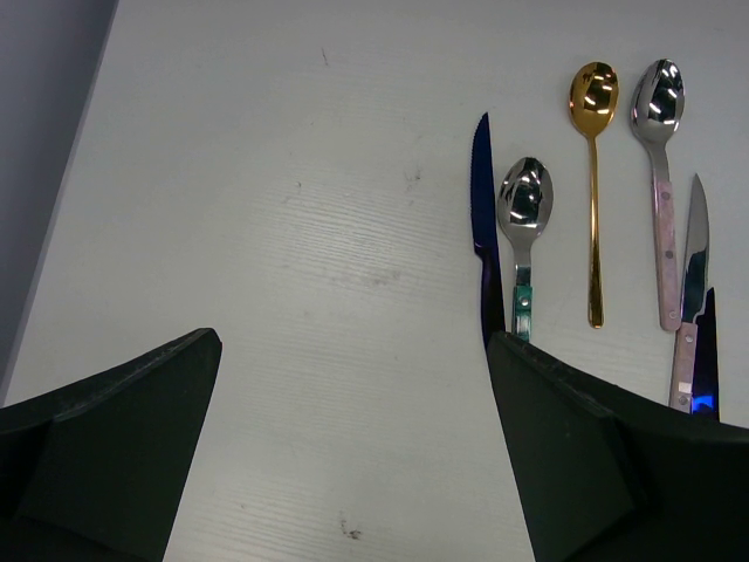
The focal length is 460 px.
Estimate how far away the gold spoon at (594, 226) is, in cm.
35.8
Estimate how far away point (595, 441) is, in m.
0.08
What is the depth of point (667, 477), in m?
0.06
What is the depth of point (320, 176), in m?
0.37
